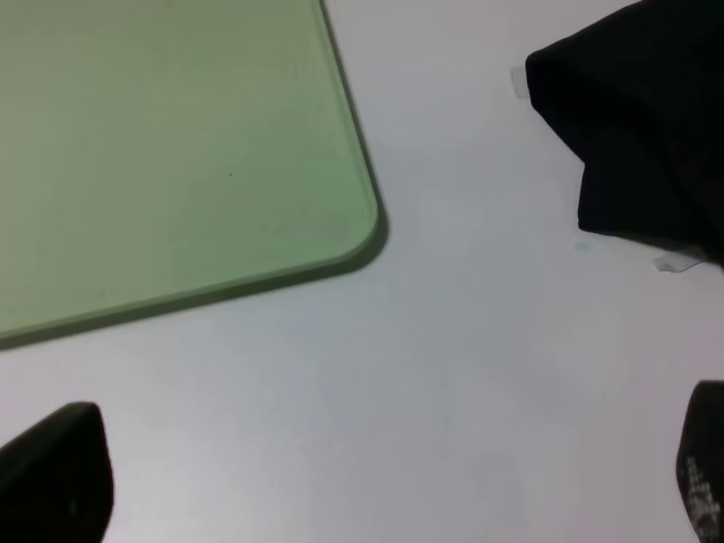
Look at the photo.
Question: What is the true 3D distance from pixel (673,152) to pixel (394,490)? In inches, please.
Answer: 10 inches

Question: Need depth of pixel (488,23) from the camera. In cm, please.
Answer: 50 centimeters

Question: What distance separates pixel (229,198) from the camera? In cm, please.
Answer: 43 centimeters

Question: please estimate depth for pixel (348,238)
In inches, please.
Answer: 16 inches

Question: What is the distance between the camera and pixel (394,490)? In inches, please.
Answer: 13 inches

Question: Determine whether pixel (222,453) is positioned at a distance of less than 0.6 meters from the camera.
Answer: yes

